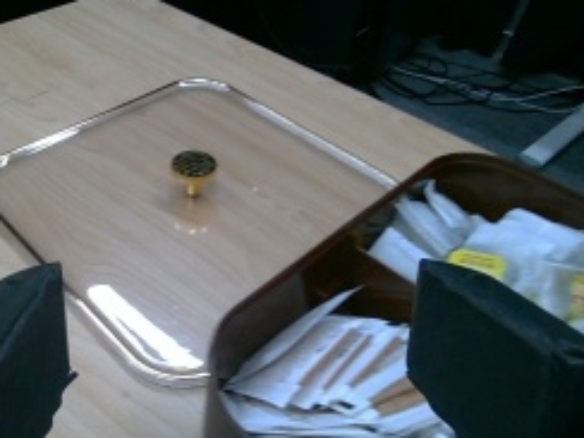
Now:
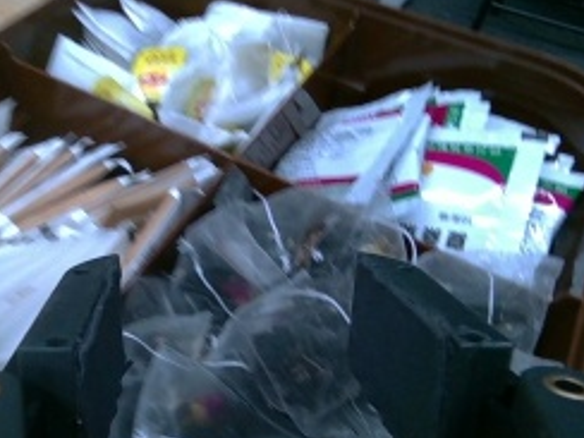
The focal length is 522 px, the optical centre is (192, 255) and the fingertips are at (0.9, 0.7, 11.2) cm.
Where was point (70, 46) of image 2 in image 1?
[396, 237]
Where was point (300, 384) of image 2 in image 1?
out of view
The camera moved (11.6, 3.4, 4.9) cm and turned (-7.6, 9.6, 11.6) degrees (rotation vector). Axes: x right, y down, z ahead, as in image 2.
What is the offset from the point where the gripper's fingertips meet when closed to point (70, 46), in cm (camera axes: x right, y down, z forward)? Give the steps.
Same point in image 1: (396, 237)
Lens distortion: small
Without the rotation = (396, 237) rotated by (7.6, -9.6, -11.6) degrees = (289, 139)
Disparity in x = 289 - 70 = 219 px
Pixels from centre = 289 - 192 = 97 px
Depth = (focal length · move right - pixels from centre · move ahead) / disparity = (522 · 11.6 - 97 · 4.9) / 219 = (6055.2 - 475.3) / 219 = 5579.9 / 219 = 25.5 cm
Right of the camera = (x - centre x) · depth / focal length = (70 - 192) · 25.5 / 522 = -6.0 cm
Down from the camera = (y - centre y) · depth / focal length = (46 - 255) · 25.5 / 522 = -10.2 cm
Offset = (right, down, depth) - fingertips = (-6.0, -10.2, 25.5) - (0.9, 0.7, 11.2) = (-6.9, -10.9, 14.3) cm
Would the fingertips close on that exact spot? no
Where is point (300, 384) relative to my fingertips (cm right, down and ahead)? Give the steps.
Same point in image 1: out of view, so can't triangulate
Estimated depth ≈ 15.6 cm
Right of the camera = (x - centre x) · depth / focal length = (300 - 192) · 15.6 / 522 = 3.2 cm
Down from the camera = (y - centre y) · depth / focal length = (384 - 255) · 15.6 / 522 = 3.9 cm
Offset = (right, down, depth) - fingertips = (3.2, 3.9, 15.6) - (0.9, 0.7, 11.2) = (2.3, 3.2, 4.4) cm
Would the fingertips close on that exact spot? no
